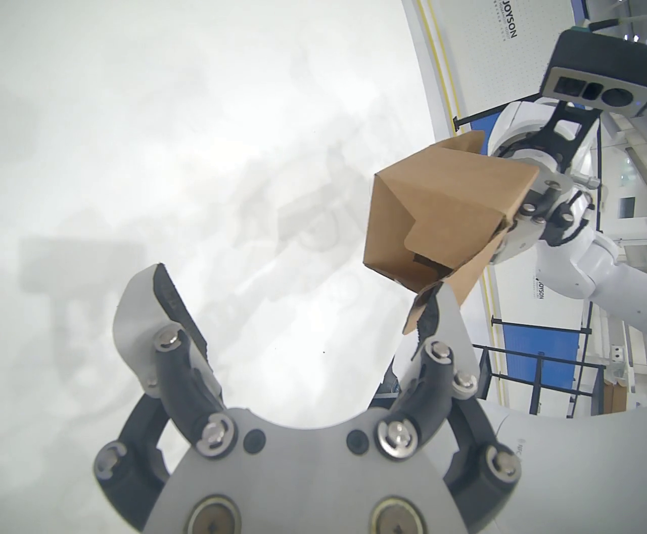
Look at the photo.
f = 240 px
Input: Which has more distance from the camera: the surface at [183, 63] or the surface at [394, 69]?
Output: The surface at [394, 69].
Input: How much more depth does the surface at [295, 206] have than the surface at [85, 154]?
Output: ~5.2 in.
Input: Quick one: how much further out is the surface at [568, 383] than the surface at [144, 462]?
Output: ~80.3 in.
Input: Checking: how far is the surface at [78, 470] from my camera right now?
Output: ~5.5 in.
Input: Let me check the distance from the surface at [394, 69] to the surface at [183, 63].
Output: ~16.5 in.
